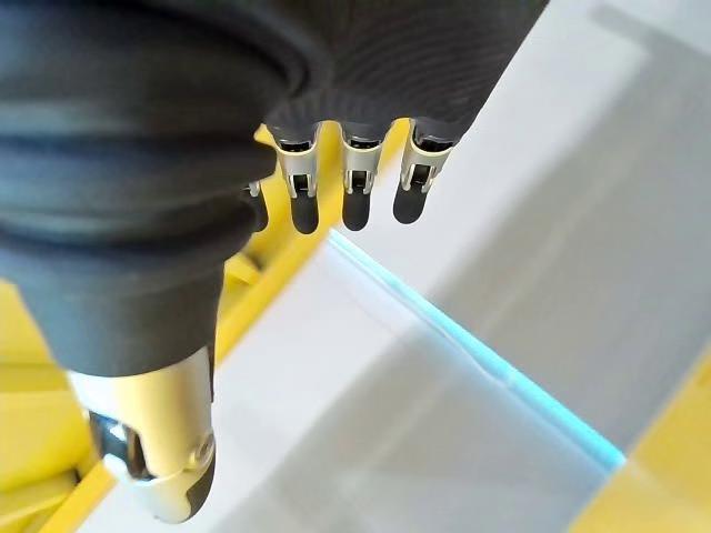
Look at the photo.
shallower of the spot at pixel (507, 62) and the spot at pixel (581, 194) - The spot at pixel (507, 62)
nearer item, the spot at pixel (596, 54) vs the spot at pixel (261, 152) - The spot at pixel (261, 152)
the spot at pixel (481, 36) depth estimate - 6.9 cm
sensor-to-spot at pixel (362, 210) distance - 20.6 cm
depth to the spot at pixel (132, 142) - 4.8 cm
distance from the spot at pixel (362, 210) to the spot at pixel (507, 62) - 13.1 cm
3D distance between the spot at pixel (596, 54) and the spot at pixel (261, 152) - 84.4 cm
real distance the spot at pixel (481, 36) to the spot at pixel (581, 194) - 64.4 cm
